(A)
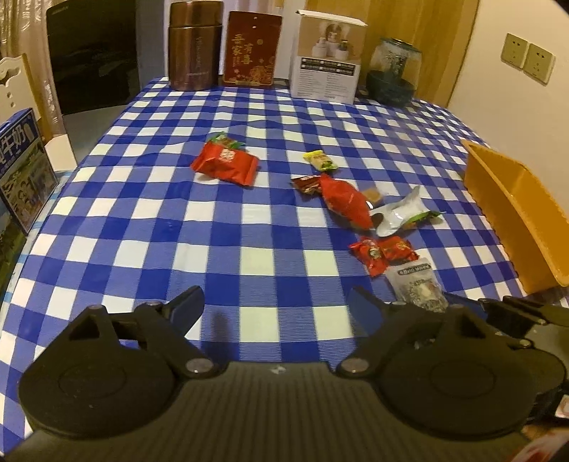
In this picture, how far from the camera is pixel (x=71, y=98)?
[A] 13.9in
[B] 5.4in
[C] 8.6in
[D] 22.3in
D
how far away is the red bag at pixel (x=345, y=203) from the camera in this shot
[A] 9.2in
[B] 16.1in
A
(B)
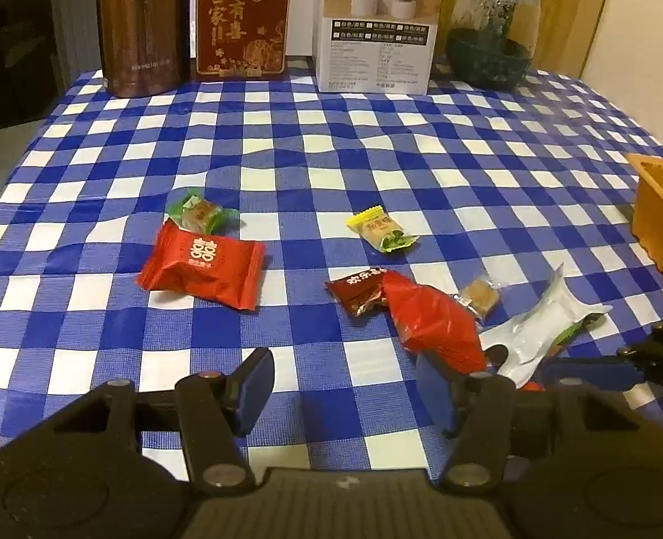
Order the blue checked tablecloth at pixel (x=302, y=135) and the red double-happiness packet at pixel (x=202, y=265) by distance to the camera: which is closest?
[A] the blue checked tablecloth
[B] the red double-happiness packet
B
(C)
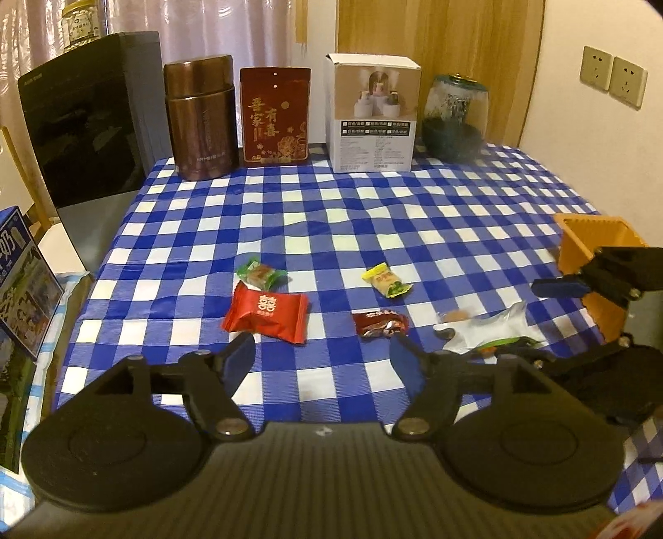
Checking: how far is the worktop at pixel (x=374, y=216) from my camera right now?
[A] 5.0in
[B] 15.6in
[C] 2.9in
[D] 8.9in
B
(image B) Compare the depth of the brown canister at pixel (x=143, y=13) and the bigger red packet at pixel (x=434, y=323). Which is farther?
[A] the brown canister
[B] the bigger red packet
A
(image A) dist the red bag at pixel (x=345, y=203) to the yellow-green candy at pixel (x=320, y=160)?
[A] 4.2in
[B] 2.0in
A
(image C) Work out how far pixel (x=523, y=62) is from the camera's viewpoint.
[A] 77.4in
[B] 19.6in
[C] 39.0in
B
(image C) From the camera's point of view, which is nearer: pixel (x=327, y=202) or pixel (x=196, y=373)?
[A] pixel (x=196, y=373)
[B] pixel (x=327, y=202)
A
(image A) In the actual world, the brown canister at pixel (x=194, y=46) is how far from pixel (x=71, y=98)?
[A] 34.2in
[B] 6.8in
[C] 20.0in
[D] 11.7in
C
